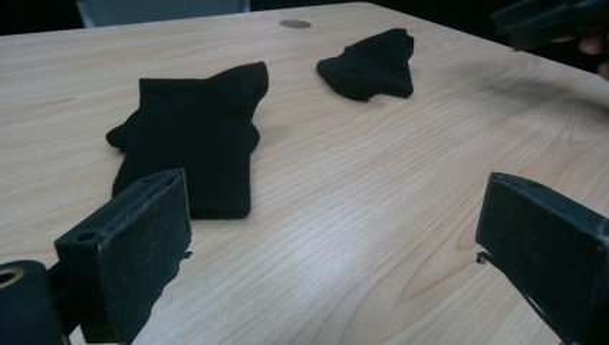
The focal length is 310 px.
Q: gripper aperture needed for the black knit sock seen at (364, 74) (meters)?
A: 0.091
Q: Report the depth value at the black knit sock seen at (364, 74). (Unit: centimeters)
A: 30.1
